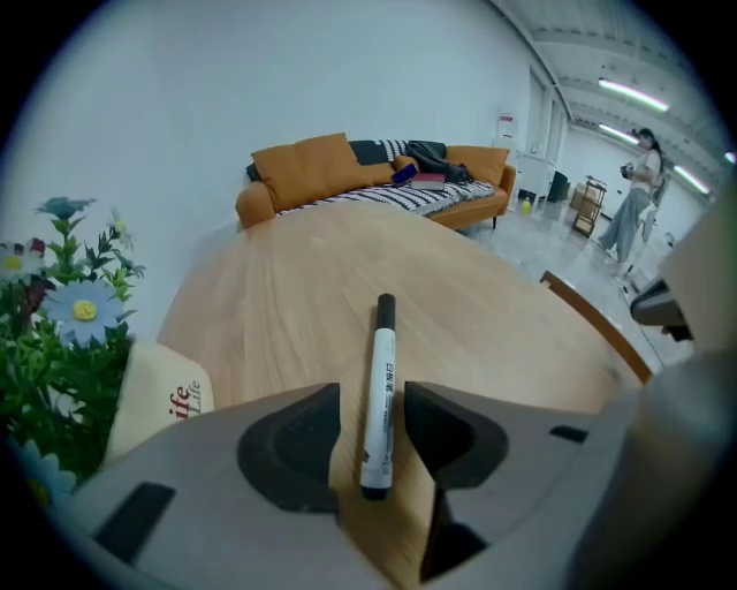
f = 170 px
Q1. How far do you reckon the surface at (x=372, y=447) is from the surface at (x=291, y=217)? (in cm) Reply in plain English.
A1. That's roughly 48.1 cm.

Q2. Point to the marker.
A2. (x=378, y=369)

